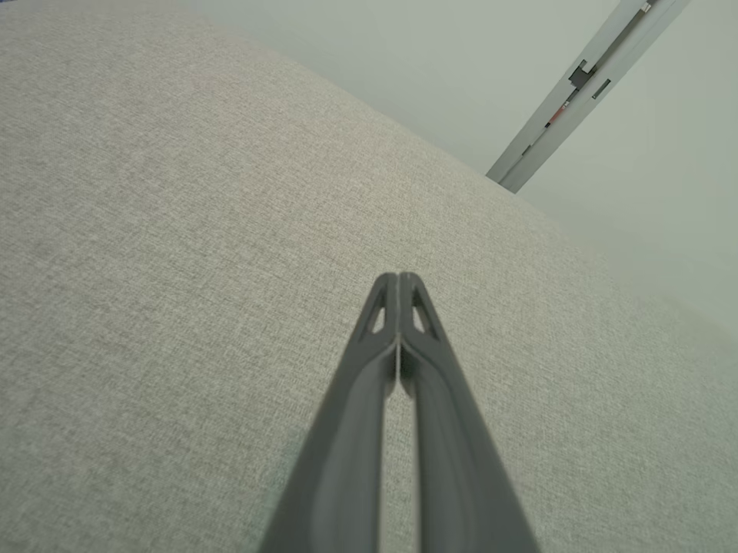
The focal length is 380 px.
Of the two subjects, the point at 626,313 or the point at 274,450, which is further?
the point at 626,313

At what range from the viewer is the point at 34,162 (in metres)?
0.179

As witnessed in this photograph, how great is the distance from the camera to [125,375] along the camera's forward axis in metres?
0.144

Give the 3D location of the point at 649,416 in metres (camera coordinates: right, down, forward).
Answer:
(0.200, 0.100, 0.252)

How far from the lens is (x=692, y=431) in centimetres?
26.3

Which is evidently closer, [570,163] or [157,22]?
[157,22]

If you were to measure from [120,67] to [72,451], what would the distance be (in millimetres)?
248

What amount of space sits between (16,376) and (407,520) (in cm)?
15.4

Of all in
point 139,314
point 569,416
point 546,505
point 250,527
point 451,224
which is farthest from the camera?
point 451,224

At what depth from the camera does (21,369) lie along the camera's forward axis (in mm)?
132

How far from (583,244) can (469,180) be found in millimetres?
154

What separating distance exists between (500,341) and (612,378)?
10.0 cm

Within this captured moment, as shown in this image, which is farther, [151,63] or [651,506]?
[151,63]

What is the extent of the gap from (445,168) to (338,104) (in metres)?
0.122

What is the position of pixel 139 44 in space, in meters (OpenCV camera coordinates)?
(-0.176, -0.178, 0.282)

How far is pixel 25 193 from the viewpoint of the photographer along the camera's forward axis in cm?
16.8

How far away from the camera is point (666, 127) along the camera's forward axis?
58.8cm

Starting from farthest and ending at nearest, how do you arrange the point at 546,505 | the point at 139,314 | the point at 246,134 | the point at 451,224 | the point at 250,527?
the point at 451,224, the point at 246,134, the point at 546,505, the point at 139,314, the point at 250,527

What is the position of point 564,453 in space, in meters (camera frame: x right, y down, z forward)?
(0.111, 0.100, 0.205)

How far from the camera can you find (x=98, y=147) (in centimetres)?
20.0

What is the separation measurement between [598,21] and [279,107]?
53.5 centimetres

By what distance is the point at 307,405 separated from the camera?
166mm

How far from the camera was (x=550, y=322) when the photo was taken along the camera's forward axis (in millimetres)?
272
